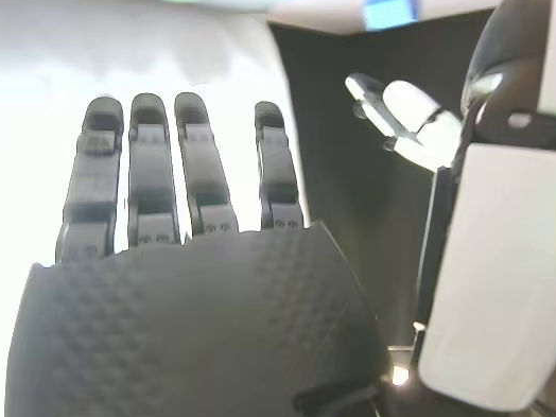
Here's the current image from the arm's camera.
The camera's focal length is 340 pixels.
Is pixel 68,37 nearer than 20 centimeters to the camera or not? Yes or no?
No
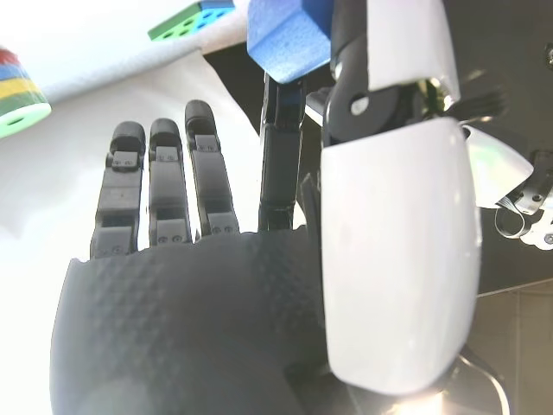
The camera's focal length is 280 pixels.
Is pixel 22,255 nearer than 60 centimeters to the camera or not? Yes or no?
Yes
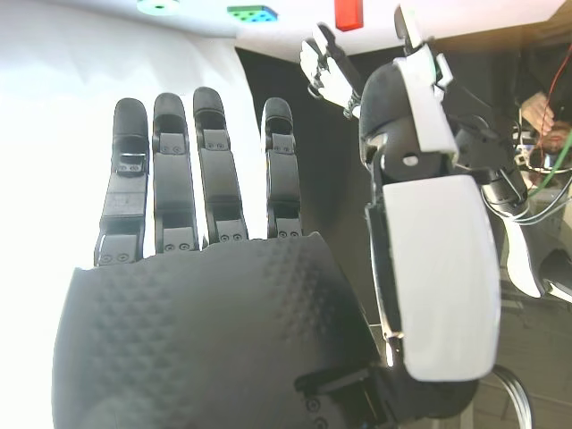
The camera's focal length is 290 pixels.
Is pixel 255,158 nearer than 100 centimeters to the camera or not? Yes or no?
Yes
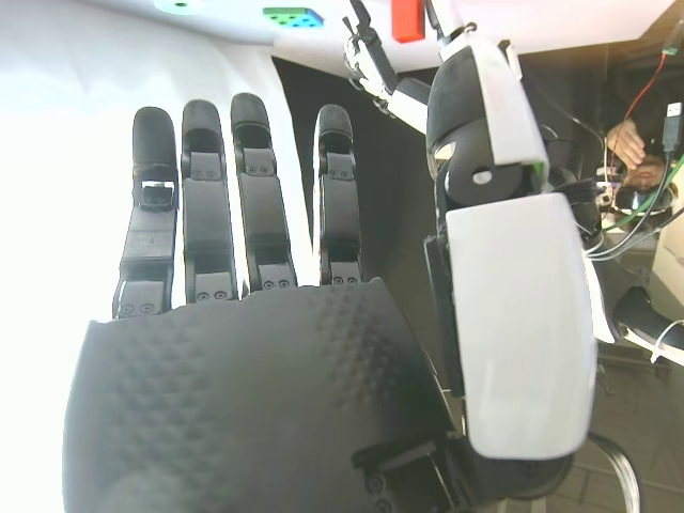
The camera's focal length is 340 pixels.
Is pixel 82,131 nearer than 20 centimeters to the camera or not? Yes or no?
No
